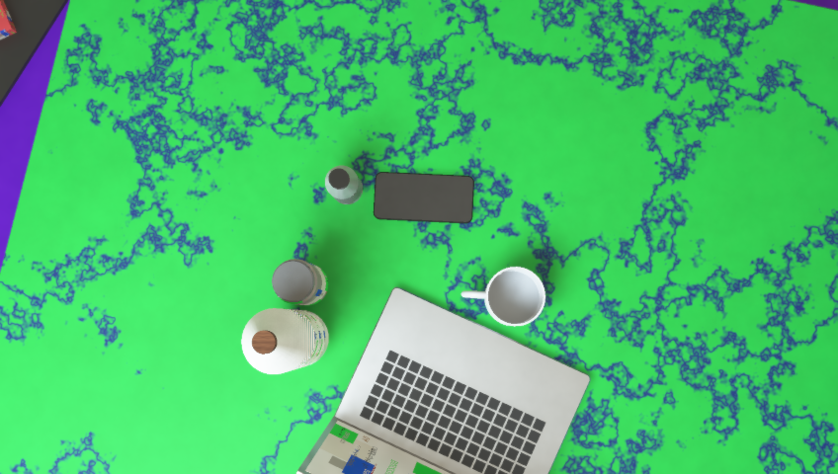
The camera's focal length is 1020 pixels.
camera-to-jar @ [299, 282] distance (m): 1.45
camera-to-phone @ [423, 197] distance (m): 1.60
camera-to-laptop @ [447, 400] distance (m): 1.57
